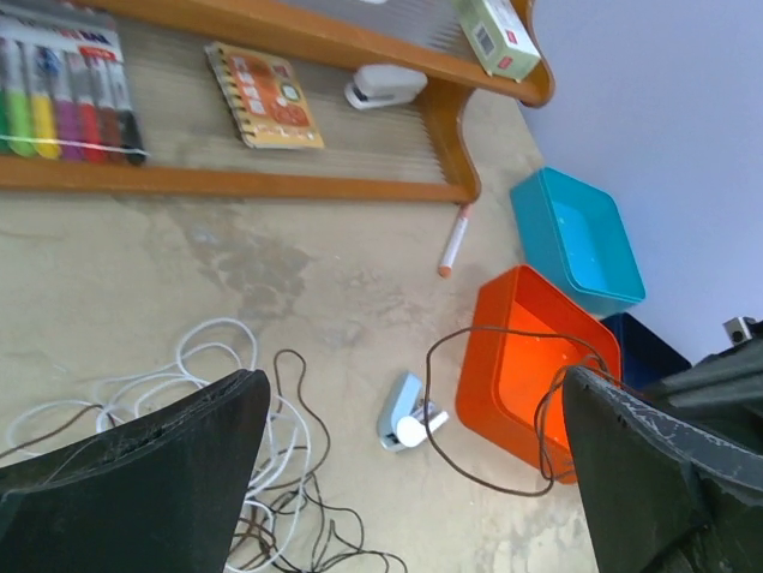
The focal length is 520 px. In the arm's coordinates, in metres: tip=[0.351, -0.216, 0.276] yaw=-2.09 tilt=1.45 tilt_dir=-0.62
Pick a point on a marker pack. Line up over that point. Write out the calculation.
Marker pack: at (41, 107)
Where the gripper would land: (168, 514)
Gap right in the image ≈ -0.153 m
Gap up in the image ≈ 0.224 m
Image right, in the arm's axes = (cos(yaw), sin(yaw)) = (cos(-2.09), sin(-2.09)) = (-0.496, -0.868)
Image up, in the arm's axes = (-sin(yaw), cos(yaw)) = (0.868, -0.496)
Move = gap right × image right + gap up × image up = -0.153 × (-0.496, -0.868) + 0.224 × (0.868, -0.496) = (0.270, 0.022) m
Goal = tip + move = (0.351, -0.216) + (0.270, 0.022) = (0.621, -0.194) m
Distance to move = √(0.270² + 0.022²) = 0.271 m
Already lined up (within 0.02 m)? 0.271 ≥ 0.02, so no
